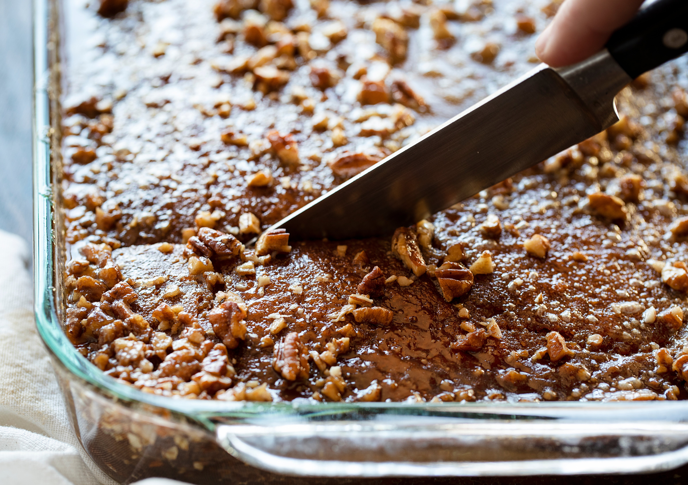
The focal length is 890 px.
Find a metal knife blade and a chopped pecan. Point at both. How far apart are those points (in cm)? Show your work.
Metal knife blade: at (468, 152), depth ≈ 24.1 cm
Chopped pecan: at (352, 163), depth ≈ 26.4 cm
Difference in the image plane ≈ 3.1 cm
Depth difference = 26.4 - 24.1 = 2.3 cm
Distance = √(difference in the image plane² + depth difference²) = √(3.1² + 2.3²) = 3.9 cm
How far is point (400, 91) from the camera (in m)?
0.294
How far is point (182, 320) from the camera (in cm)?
23.0
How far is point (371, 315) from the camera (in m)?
0.232
